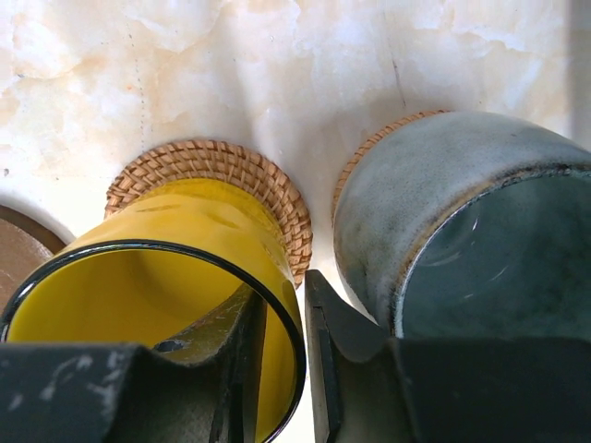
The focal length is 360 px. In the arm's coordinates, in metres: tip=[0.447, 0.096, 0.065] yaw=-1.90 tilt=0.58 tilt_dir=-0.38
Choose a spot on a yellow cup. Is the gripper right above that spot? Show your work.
Yellow cup: at (152, 295)
Spot straight below the gripper: (286, 273)
Offset right in the image ≈ -0.063 m
Offset up in the image ≈ -0.022 m
Image right, in the arm's axes = (cos(yaw), sin(yaw)) = (cos(-1.90), sin(-1.90)) = (-0.323, -0.946)
Image up, in the arm's axes = (-sin(yaw), cos(yaw)) = (0.946, -0.323)
Move = offset right · image right + offset up · image up = -0.063 · (-0.323, -0.946) + (-0.022) · (0.946, -0.323) = (0.000, 0.067) m
Target = tip + move = (0.447, 0.096) + (0.000, 0.067) = (0.447, 0.163) m
Distance to move = √(0.000² + 0.067²) = 0.067 m
Lined up (within 0.02 m)? 0.067 ≥ 0.02, so no
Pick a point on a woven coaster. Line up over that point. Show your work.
Woven coaster: at (191, 159)
Spot straight below the gripper: (286, 273)
Offset right in the image ≈ -0.044 m
Offset up in the image ≈ 0.042 m
Image right, in the arm's axes = (cos(yaw), sin(yaw)) = (cos(-1.90), sin(-1.90)) = (-0.323, -0.946)
Image up, in the arm's axes = (-sin(yaw), cos(yaw)) = (0.946, -0.323)
Move = offset right · image right + offset up · image up = -0.044 · (-0.323, -0.946) + 0.042 · (0.946, -0.323) = (0.054, 0.028) m
Target = tip + move = (0.447, 0.096) + (0.054, 0.028) = (0.501, 0.124) m
Distance to move = √(0.054² + 0.028²) = 0.061 m
Lined up before moving (within 0.02 m)? 0.061 ≥ 0.02, so no
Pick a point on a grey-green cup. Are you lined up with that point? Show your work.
Grey-green cup: at (510, 208)
Spot straight below the gripper: (286, 273)
Offset right in the image ≈ 0.102 m
Offset up in the image ≈ 0.024 m
Image right, in the arm's axes = (cos(yaw), sin(yaw)) = (cos(-1.90), sin(-1.90)) = (-0.323, -0.946)
Image up, in the arm's axes = (-sin(yaw), cos(yaw)) = (0.946, -0.323)
Move = offset right · image right + offset up · image up = 0.102 · (-0.323, -0.946) + 0.024 · (0.946, -0.323) = (-0.010, -0.104) m
Target = tip + move = (0.447, 0.096) + (-0.010, -0.104) = (0.437, -0.008) m
Distance to move = √((-0.010)² + (-0.104)²) = 0.104 m
Lined up (within 0.02 m)? 0.104 ≥ 0.02, so no
